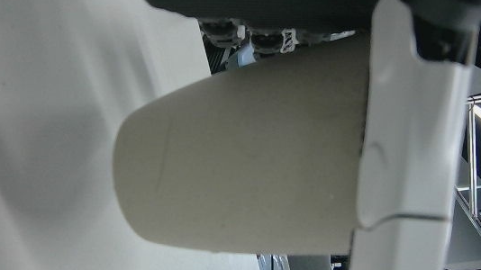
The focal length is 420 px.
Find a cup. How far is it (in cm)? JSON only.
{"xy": [238, 180], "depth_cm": 11.7}
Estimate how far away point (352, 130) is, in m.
0.10
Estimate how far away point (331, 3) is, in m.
0.09
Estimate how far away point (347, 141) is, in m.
0.10
